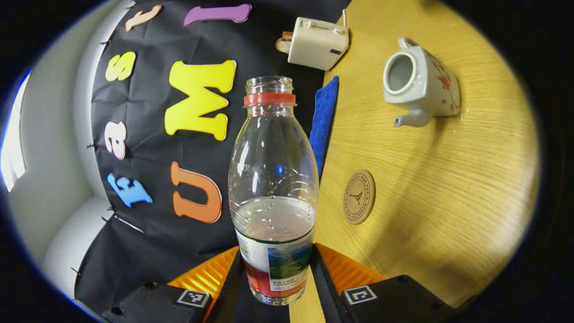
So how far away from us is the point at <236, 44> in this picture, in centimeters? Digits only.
53.5

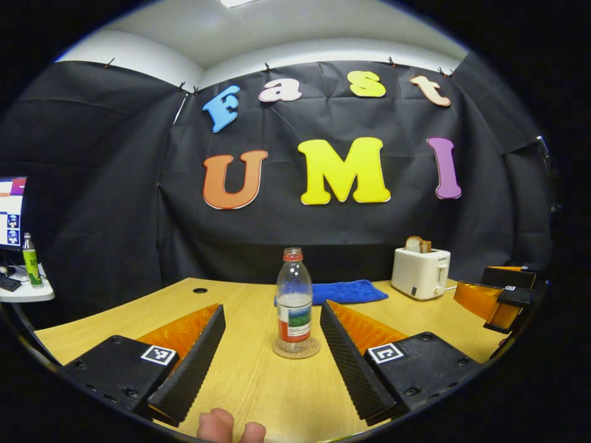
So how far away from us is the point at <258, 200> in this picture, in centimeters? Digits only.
73.6

